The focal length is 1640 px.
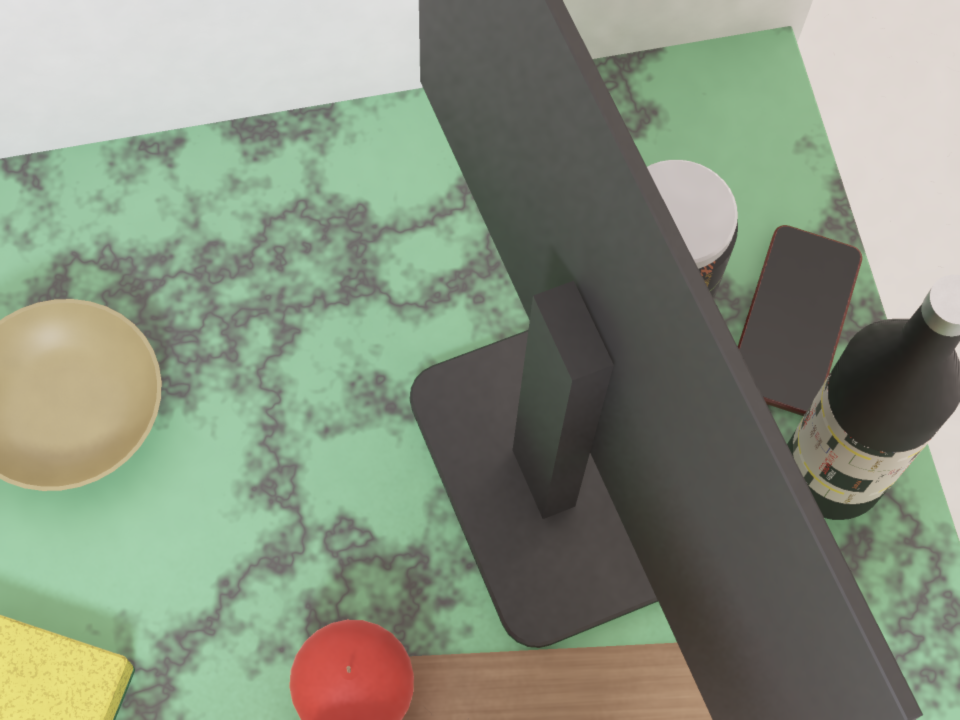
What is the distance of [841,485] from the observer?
1102mm

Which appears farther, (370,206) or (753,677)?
(370,206)

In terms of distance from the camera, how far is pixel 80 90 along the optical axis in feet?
3.928

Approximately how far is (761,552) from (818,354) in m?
0.461

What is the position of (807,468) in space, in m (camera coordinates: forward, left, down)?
(1.120, -0.223, 0.074)

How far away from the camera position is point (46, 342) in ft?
3.911

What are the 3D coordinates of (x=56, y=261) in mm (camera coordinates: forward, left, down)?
(1228, 317, -74)

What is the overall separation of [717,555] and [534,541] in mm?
312

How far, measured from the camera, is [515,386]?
118.9 centimetres

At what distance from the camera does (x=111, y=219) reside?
1.242 metres

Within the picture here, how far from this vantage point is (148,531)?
1.153 meters

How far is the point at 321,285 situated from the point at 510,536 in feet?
0.788

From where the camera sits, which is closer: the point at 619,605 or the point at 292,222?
the point at 619,605

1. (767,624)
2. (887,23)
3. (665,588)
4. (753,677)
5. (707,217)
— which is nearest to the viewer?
(767,624)

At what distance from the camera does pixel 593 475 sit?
3.824 feet

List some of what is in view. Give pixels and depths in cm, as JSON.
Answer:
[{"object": "monitor", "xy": [623, 402], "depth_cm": 92.2}, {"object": "phone", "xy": [798, 315], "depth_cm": 121.8}]

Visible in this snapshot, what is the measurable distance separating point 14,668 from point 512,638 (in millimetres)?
332

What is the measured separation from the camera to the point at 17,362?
1187 mm
